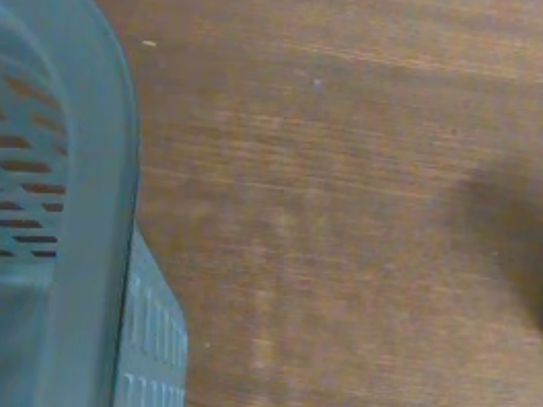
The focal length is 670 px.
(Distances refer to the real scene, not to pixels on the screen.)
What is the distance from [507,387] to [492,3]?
0.283 metres

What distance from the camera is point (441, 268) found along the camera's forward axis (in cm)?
43.2

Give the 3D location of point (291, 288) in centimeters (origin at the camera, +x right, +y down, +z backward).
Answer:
(1.4, 5.6, -43.9)

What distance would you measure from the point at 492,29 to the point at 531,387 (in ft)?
0.853

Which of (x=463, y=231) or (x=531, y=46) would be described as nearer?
(x=463, y=231)

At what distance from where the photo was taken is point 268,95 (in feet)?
1.594

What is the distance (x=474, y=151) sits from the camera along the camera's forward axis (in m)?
0.456

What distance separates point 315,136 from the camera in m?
0.472

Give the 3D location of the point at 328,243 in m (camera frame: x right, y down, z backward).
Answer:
(0.039, 0.027, -0.446)

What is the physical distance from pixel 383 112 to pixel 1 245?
0.856ft

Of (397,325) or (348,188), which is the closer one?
(397,325)

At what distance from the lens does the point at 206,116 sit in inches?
19.11

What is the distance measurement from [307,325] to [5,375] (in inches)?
7.32

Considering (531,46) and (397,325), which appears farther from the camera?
(531,46)

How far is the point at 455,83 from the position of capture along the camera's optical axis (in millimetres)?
474

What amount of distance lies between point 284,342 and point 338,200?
10.2cm

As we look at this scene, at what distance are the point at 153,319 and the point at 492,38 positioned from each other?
33.2 centimetres

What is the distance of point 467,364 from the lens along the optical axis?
16.15 inches

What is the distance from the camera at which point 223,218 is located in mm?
459

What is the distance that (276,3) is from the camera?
0.511 metres

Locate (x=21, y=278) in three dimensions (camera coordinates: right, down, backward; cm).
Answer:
(-15.5, 4.8, -43.9)
